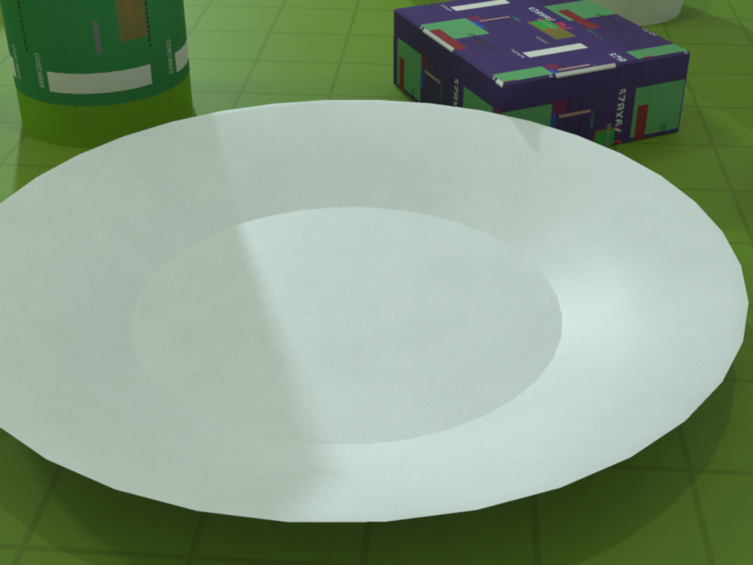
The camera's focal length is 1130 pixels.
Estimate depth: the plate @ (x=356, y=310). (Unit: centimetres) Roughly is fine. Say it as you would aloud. twenty-eight centimetres
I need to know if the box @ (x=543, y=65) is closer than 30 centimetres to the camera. nope
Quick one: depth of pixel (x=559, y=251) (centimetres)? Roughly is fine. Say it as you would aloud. thirty centimetres
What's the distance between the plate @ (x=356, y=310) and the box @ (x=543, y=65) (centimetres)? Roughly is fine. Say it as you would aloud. twelve centimetres
